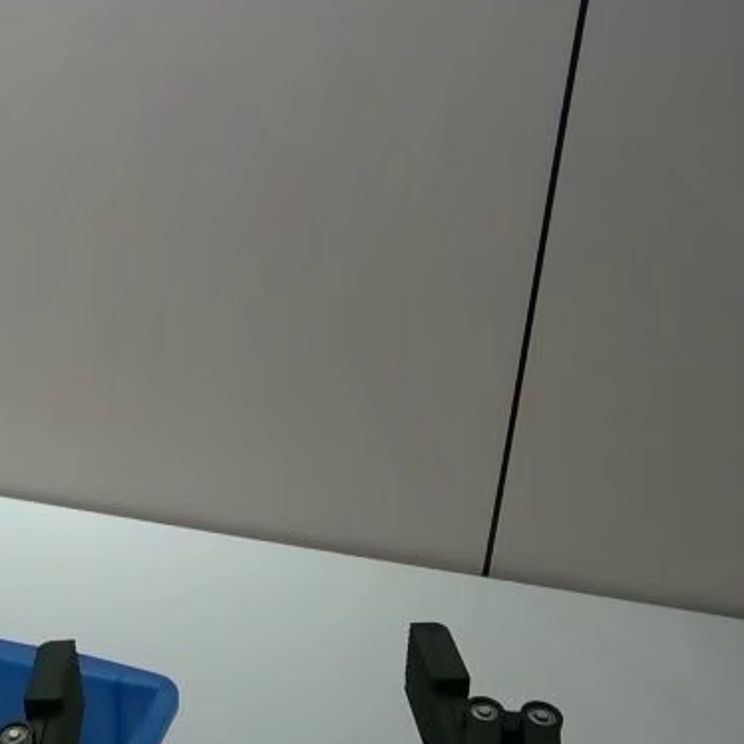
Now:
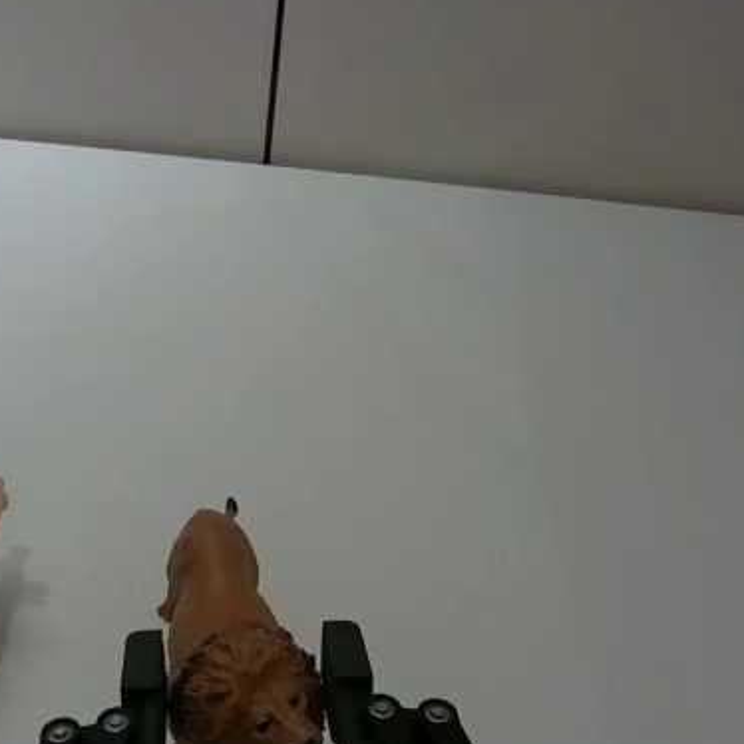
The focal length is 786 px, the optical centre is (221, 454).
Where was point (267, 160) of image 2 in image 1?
[487, 570]
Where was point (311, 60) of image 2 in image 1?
[532, 495]
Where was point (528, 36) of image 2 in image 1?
[734, 489]
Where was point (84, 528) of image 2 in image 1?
out of view
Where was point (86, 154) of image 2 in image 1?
[331, 559]
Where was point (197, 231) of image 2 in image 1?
hidden
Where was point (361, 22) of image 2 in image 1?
[578, 470]
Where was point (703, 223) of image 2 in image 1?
out of view
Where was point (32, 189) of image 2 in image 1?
[290, 595]
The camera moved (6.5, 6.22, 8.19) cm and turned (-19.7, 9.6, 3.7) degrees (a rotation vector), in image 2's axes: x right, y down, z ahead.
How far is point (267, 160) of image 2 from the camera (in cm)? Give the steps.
Match in image 1: (487, 570)
Lens distortion: small
With the camera's turn undone = (487, 570) rotated by (19.7, -9.6, -3.7) degrees = (346, 284)
Shift in y = 284 - 160 = 124 px
Pixels from centre = 284 - 454 = -170 px
Depth = (focal length × move down - pixels from centre × move ahead) / shift = (786 × 6.22 - (-170) × 8.19) / 124 = (4888.92 - (-1392.3)) / 124 = 6281.22 / 124 = 50.7 cm
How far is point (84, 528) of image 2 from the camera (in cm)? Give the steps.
Match in image 1: out of view, so can't triangulate
Depth ≈ 26.7 cm
